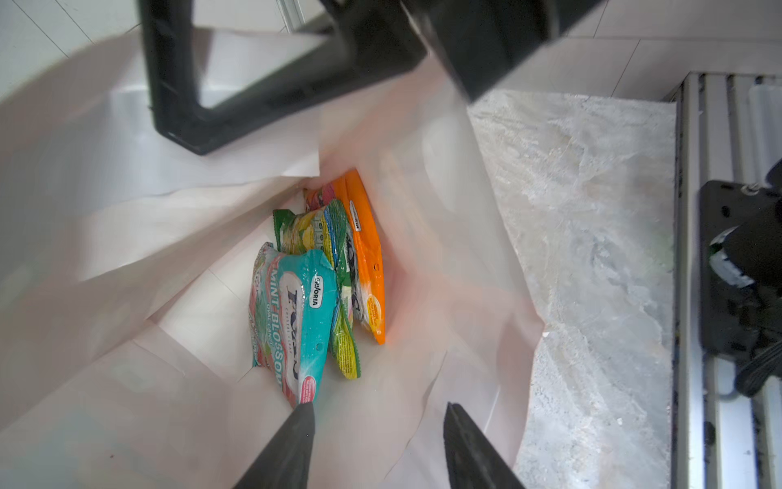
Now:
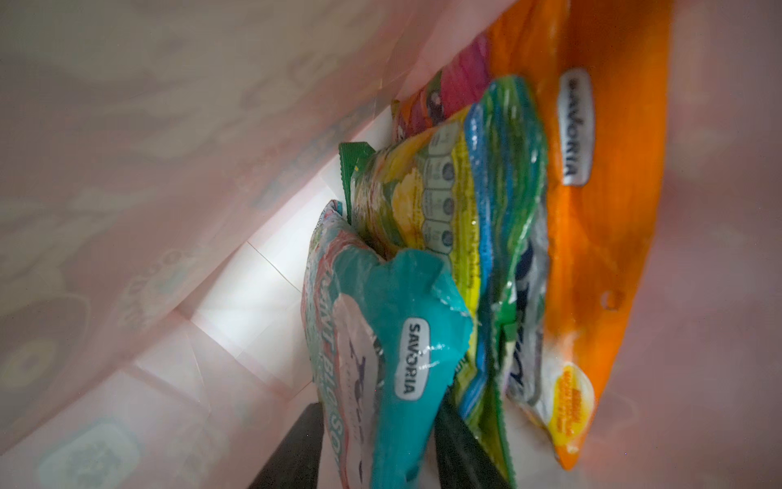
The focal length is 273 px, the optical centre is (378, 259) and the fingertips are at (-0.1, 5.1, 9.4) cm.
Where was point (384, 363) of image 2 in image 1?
[305, 295]
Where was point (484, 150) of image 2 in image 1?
[330, 219]
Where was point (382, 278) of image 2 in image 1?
[302, 259]
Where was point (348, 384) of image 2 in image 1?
[286, 319]
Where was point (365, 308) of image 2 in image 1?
[296, 273]
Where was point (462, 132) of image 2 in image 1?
[323, 214]
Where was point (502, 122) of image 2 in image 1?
[334, 211]
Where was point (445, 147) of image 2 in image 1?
[319, 218]
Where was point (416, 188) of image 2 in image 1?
[311, 231]
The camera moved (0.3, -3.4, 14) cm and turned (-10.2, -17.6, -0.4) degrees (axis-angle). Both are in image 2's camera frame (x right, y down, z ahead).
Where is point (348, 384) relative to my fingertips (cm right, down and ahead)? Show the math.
In image 1: (286, 319)
Lens distortion: small
With the camera's turn undone = (286, 319) rotated by (10.2, 17.6, 0.4) degrees = (374, 267)
Disparity in y = 267 - 384 = -117 px
Pixels from centre = 267 - 259 = 8 px
Depth = (focal length * move down - pixels from centre * move ahead) / disparity = (273 * (-3.4) - 8 * 14) / (-117) = (-928.2 - 112) / (-117) = -1040.2 / (-117) = 8.9 cm
Right of the camera ≈ -1.0 cm
Down from the camera ≈ 3.8 cm
From the fingertips = (right, down, depth) - fingertips = (-1.0, 3.8, 8.9) - (-0.1, 5.1, 9.4) = (-0.9, -1.3, -0.5) cm
Would the fingertips close on that exact spot? maybe
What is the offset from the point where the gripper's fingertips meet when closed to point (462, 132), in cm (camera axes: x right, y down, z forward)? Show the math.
In image 1: (323, 214)
Lens distortion: small, but non-square pixels can throw off triangulation
Estimated depth ≈ 8.6 cm
Right of the camera ≈ 2.7 cm
Down from the camera ≈ -3.7 cm
From the fingertips = (right, down, depth) - fingertips = (2.7, -3.7, 8.6) - (-0.1, 5.1, 9.4) = (2.8, -8.8, -0.8) cm
Would the fingertips close on that exact spot? no
